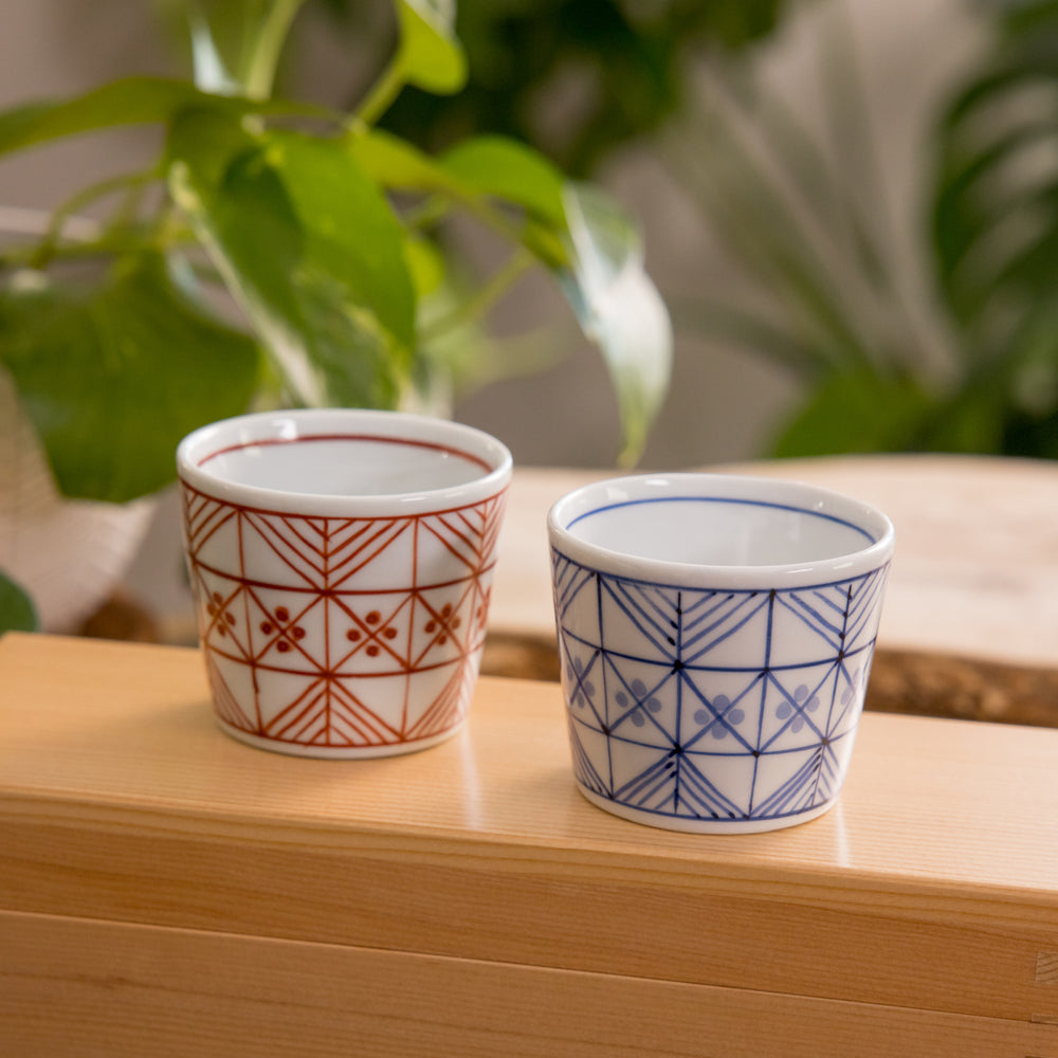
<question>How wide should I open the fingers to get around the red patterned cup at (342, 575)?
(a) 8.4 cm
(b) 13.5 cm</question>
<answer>a</answer>
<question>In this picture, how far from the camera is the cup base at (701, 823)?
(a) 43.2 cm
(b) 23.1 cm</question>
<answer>a</answer>
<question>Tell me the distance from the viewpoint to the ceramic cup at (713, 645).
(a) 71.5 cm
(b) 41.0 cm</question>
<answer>b</answer>
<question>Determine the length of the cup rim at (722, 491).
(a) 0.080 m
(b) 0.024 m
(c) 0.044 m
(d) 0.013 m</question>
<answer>a</answer>
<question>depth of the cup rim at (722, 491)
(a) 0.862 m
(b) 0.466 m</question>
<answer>b</answer>
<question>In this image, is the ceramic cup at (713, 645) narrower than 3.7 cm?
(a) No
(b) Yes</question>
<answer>a</answer>
